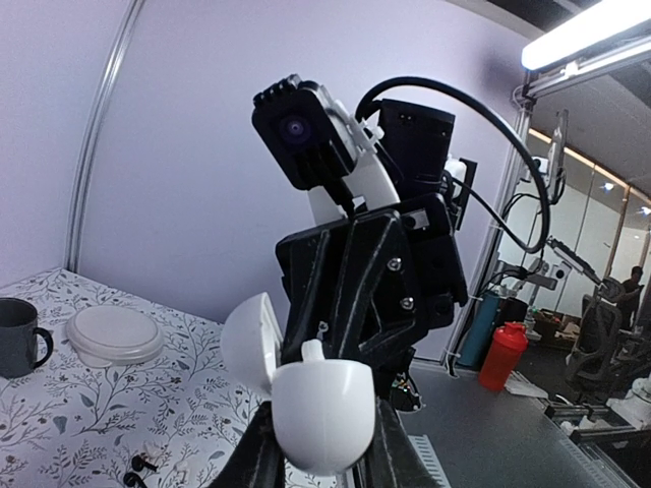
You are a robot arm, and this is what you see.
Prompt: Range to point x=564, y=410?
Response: 627 mm.

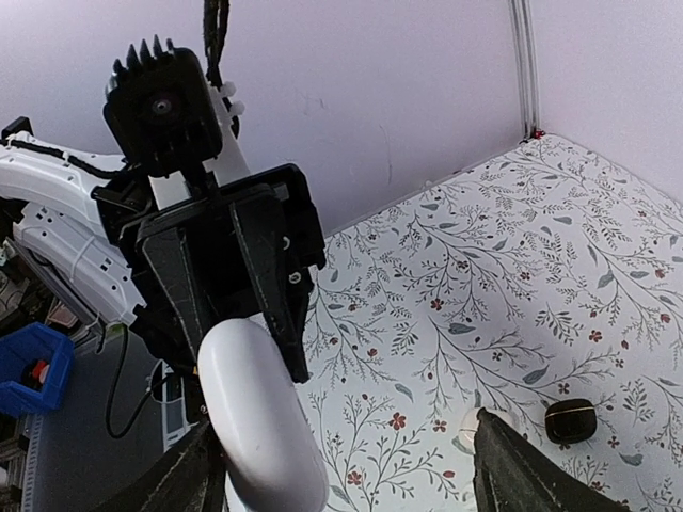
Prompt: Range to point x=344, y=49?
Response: 526 mm.

